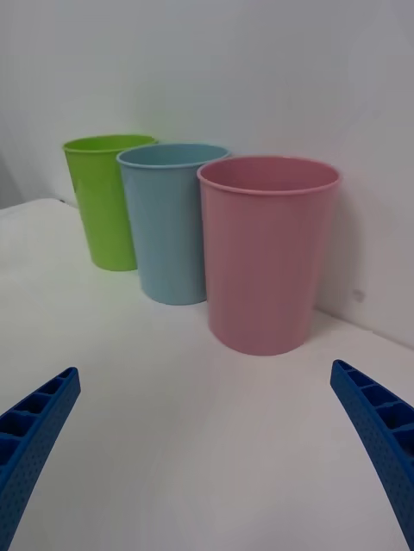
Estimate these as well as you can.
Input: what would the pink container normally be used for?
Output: It's normally used for holding trash or other small items.
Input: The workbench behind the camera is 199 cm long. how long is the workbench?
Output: The workbench is 199 cm long.
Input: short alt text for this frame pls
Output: Three colored bins against a white wall
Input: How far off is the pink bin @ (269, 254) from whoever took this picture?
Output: 367 mm
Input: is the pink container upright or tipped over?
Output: standing upright
